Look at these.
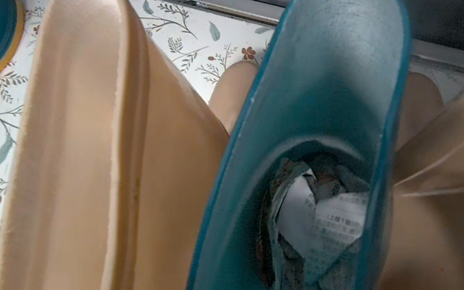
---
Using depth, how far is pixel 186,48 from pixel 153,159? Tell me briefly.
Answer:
Around 33.4cm, point to point.
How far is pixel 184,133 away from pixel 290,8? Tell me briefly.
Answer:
approx 8.3cm
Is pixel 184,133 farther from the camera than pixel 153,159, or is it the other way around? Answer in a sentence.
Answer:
The farther one is pixel 184,133.
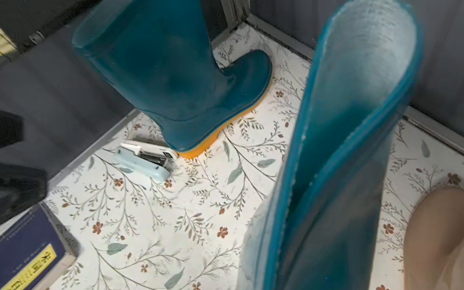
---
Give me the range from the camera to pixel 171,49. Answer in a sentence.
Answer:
That's 42.2cm.
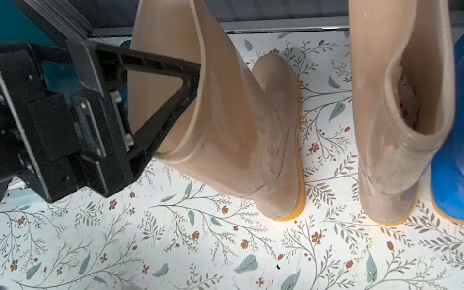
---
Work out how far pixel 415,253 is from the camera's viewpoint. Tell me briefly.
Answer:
Approximately 34.1cm.
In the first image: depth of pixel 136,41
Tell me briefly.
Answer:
Around 12.7cm.
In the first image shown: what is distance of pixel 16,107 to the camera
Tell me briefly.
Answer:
Looks like 47.5cm.
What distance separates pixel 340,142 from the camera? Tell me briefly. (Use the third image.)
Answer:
About 43.0cm.
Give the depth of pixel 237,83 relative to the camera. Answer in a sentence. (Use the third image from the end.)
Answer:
The depth is 36.2cm.
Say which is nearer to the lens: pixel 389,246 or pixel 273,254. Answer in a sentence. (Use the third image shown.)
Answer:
Pixel 389,246 sits closer.
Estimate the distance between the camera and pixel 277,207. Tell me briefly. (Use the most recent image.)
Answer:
36.9cm, roughly.
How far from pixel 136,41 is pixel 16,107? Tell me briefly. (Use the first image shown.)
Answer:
Just about 42.9cm.
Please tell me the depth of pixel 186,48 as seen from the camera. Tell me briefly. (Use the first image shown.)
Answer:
Around 44.1cm.
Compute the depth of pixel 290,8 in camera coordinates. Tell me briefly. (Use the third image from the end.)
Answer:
About 10.4cm from the camera.
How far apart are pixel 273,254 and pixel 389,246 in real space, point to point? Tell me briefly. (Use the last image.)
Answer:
Around 14.0cm, point to point.
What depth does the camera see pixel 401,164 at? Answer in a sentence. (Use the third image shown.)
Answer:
It's 16.6cm away.
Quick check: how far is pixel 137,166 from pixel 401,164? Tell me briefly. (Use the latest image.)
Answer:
13.9cm or so.
